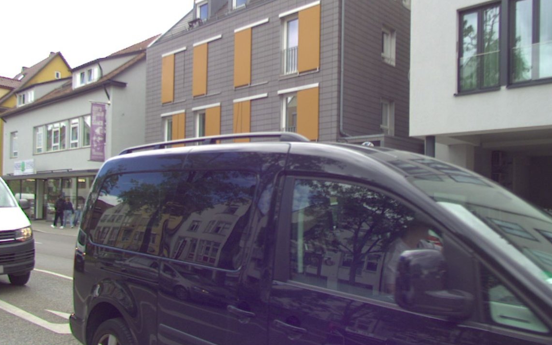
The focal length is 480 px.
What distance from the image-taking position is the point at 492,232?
1.72 metres

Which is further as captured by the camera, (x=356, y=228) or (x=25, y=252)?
(x=25, y=252)

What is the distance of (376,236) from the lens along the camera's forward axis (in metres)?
2.80

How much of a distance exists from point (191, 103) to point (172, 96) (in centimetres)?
151

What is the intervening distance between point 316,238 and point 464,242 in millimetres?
1293

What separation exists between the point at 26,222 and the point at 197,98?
14.1 m

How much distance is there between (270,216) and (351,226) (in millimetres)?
430

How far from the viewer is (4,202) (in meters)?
8.08

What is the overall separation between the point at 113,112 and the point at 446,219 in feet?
88.5

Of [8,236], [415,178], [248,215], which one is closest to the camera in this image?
[415,178]

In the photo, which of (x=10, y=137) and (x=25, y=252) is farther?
(x=10, y=137)

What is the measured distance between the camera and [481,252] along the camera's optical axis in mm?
3066

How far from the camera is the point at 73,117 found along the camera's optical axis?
29.8 metres

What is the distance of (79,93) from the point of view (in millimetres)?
28572

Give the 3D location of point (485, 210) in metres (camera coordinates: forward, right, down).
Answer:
(1.84, 0.80, 0.14)

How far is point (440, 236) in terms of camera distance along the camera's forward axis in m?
2.58

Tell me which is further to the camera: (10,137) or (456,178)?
(10,137)

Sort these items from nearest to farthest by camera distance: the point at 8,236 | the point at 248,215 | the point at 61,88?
the point at 248,215
the point at 8,236
the point at 61,88

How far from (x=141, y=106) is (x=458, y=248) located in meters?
27.1

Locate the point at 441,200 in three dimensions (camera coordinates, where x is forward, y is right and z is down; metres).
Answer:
(1.86, 0.64, 0.11)

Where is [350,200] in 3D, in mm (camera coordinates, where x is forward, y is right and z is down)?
(2110, 327, 120)

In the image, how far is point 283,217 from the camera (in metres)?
2.33

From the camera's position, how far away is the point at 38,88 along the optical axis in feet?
115
